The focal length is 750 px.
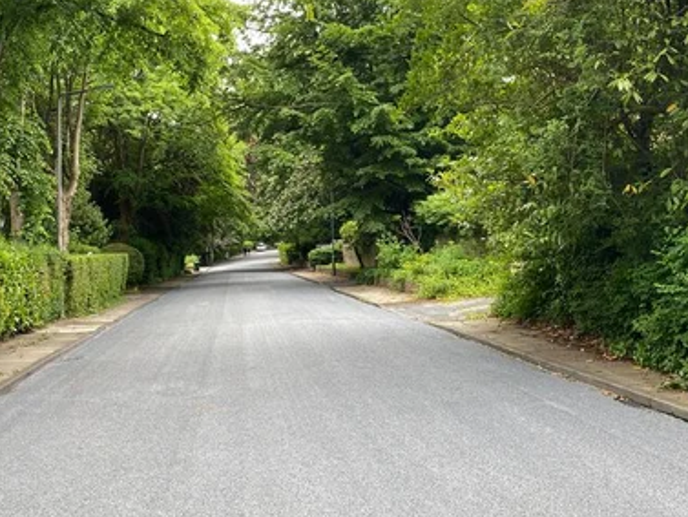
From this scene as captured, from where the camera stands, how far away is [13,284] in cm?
1430

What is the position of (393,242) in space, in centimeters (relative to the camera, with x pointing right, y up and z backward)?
(193, 68, -2977)

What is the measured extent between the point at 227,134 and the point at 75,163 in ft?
40.5

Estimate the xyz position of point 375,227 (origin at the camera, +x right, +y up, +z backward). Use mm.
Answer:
(1214, 1262, -29921)

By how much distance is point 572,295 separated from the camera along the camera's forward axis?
12.4 metres

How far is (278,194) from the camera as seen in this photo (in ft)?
142

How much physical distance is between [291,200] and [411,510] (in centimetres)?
3464

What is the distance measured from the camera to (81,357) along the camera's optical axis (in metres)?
12.2

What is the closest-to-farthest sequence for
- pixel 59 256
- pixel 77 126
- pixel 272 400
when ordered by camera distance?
pixel 272 400 < pixel 59 256 < pixel 77 126

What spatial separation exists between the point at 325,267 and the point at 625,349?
38.9 m

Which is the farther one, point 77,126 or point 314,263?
point 314,263

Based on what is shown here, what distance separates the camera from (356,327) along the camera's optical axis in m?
15.5

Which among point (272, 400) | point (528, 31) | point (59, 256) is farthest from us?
point (59, 256)

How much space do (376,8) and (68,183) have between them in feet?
46.0

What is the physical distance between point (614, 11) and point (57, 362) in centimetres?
939

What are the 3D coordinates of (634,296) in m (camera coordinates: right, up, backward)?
(3.89, -0.50, -10.38)

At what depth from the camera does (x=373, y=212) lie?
100ft

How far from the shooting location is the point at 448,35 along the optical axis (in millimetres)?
11389

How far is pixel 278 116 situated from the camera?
31.3 m

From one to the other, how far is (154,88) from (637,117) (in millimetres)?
22402

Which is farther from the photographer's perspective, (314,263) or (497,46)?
(314,263)

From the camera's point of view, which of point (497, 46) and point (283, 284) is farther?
point (283, 284)

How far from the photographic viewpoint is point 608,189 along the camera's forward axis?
9.82 meters
